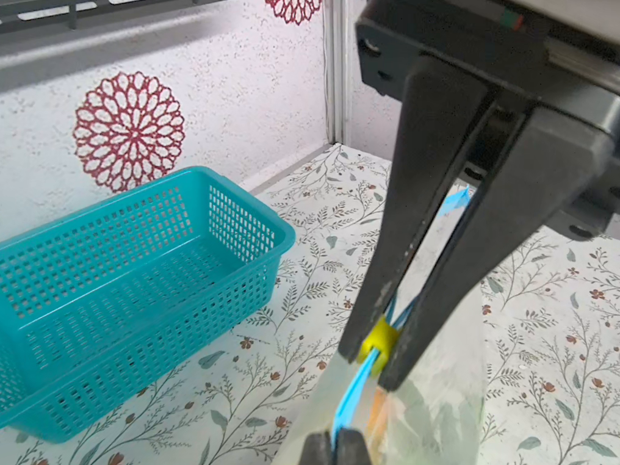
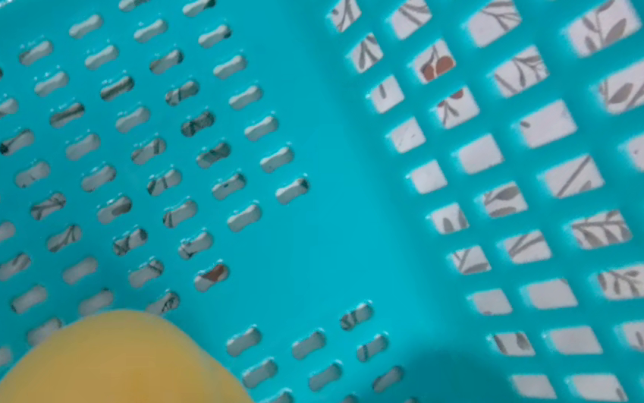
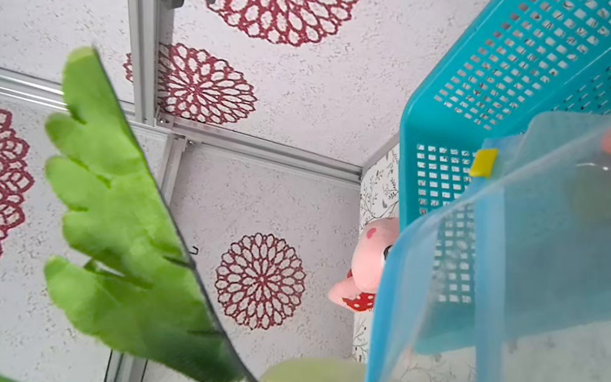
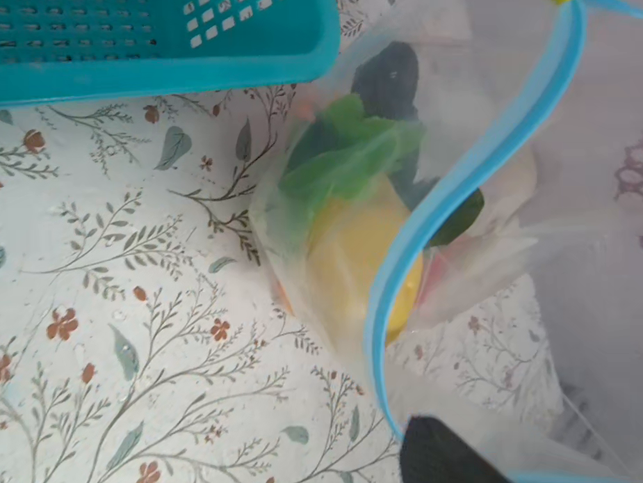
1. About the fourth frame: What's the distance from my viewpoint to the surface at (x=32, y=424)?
about 218 millimetres
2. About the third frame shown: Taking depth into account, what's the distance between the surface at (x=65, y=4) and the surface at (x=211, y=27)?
about 187 millimetres
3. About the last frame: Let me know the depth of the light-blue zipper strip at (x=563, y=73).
about 148 millimetres
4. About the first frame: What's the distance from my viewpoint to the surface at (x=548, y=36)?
about 99 millimetres
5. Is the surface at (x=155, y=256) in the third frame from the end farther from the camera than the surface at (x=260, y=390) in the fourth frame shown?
no
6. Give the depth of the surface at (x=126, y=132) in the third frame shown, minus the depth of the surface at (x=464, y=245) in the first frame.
22 millimetres
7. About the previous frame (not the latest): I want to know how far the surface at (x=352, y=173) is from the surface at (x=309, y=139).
about 133 millimetres
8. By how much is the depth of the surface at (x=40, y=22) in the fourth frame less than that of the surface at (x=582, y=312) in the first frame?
303 millimetres
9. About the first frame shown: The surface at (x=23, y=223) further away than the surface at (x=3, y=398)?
yes
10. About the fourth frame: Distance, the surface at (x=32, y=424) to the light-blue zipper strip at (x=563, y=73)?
about 257 millimetres
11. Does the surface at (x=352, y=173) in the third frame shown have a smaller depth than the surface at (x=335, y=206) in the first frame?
no
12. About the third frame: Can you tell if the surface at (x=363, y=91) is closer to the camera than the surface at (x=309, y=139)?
yes
